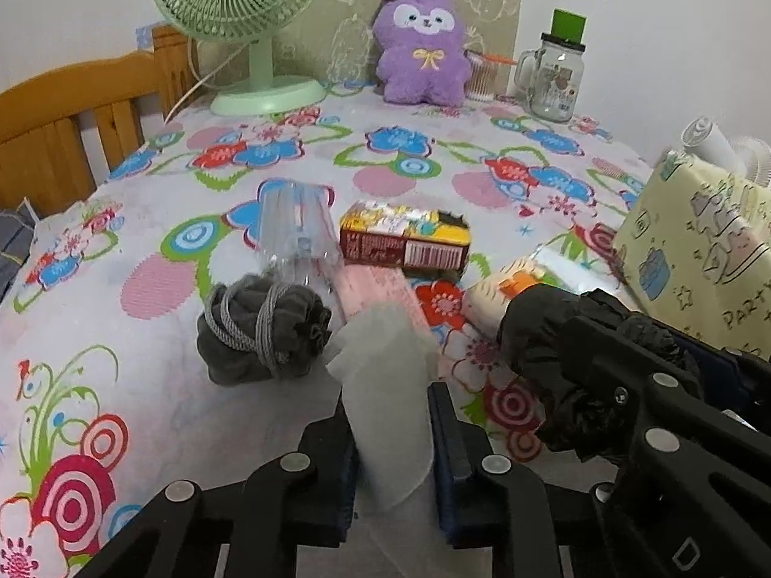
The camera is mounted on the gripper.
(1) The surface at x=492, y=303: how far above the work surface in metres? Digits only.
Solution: 0.022
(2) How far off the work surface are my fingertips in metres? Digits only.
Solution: 0.036
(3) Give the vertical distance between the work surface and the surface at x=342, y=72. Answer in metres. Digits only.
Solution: 0.015
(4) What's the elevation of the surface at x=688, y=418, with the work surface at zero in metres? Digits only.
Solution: 0.099
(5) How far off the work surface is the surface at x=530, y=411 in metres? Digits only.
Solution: 0.000
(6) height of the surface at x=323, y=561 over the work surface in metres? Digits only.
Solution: 0.000
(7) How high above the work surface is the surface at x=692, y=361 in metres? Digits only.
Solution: 0.080
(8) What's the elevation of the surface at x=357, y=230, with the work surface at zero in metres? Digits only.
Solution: 0.031
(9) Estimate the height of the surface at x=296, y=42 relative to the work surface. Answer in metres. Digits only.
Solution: 0.076
